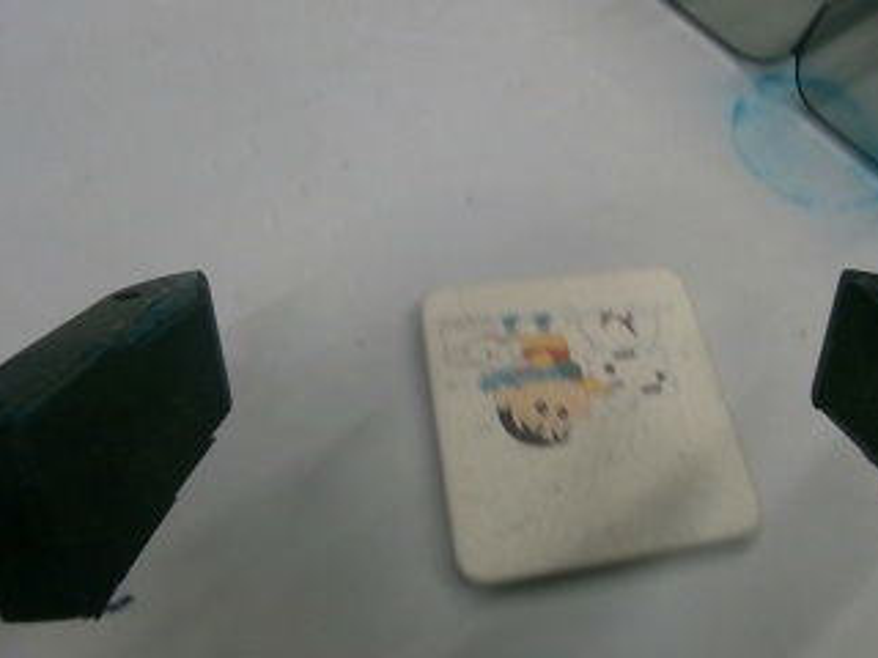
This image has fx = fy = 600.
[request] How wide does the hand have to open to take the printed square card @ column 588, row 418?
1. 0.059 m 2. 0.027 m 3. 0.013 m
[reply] 1
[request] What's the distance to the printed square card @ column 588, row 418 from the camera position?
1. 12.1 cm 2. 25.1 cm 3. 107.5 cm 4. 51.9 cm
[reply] 1
